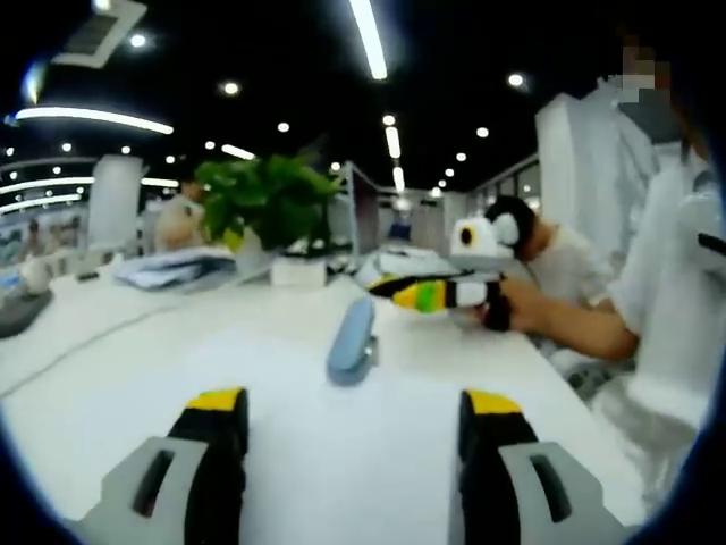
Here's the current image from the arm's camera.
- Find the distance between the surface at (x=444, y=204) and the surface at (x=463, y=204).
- Close to 52.1 centimeters.
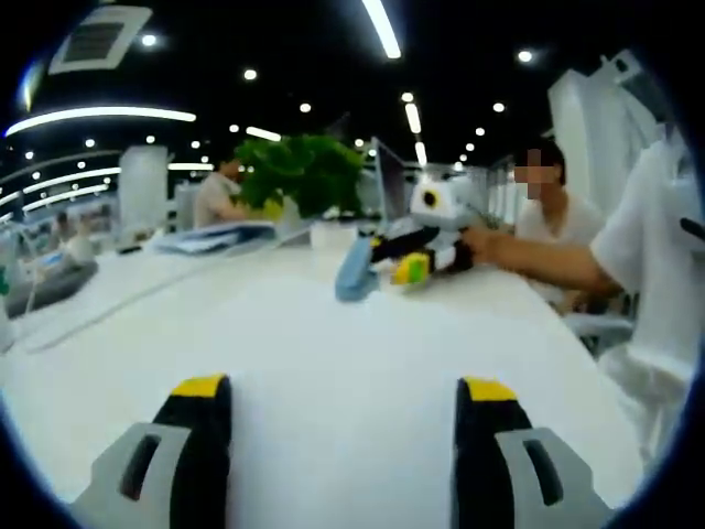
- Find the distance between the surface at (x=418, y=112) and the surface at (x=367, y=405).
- Close to 482.1 centimeters.
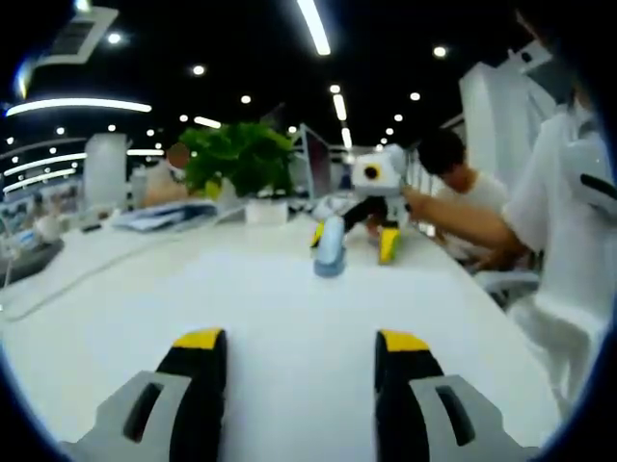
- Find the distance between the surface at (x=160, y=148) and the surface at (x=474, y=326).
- Close to 617.9 centimeters.
